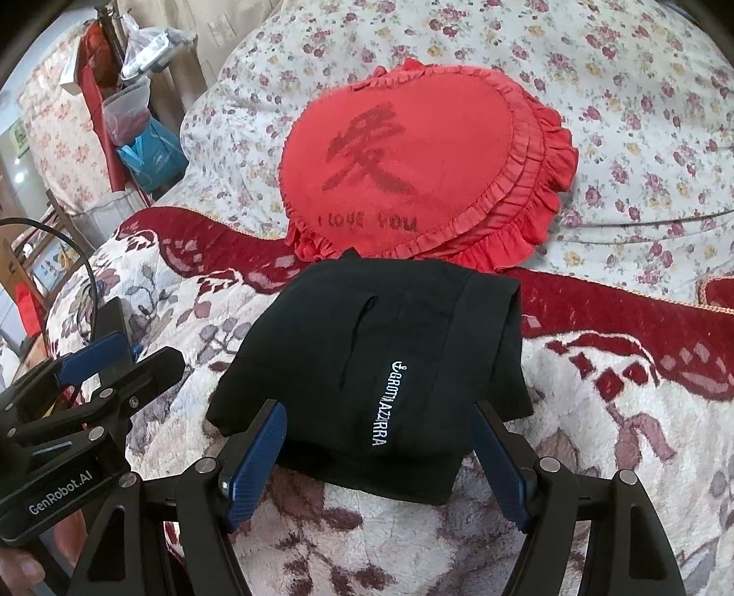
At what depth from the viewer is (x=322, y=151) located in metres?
0.358

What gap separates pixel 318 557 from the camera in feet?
0.446

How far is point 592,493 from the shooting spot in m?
0.051

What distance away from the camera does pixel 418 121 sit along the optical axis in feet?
0.979

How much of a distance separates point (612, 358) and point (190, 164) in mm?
1072

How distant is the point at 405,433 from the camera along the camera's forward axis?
15.7 centimetres

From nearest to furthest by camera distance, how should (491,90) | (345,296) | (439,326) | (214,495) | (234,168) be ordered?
1. (214,495)
2. (439,326)
3. (345,296)
4. (491,90)
5. (234,168)

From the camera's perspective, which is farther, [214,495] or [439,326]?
[439,326]

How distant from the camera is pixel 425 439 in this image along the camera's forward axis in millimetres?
155

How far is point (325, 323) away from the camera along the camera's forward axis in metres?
0.216

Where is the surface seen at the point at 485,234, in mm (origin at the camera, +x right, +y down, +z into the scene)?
(132, -74, 309)

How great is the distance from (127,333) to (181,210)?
0.298 m

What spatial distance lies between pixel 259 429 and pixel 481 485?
0.475 ft

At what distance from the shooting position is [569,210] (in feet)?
1.041

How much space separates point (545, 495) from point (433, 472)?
111 mm

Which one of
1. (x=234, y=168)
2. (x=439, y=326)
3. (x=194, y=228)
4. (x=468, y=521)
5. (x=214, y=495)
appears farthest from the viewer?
(x=234, y=168)

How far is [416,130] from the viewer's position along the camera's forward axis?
0.300 meters

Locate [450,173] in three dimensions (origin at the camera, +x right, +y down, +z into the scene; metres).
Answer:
(0.089, -0.137, 0.293)

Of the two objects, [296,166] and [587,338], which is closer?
[587,338]

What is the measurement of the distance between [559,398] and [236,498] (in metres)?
0.211

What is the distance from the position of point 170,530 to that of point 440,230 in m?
0.425

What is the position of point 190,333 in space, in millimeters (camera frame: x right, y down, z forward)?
(-235, 42, 340)
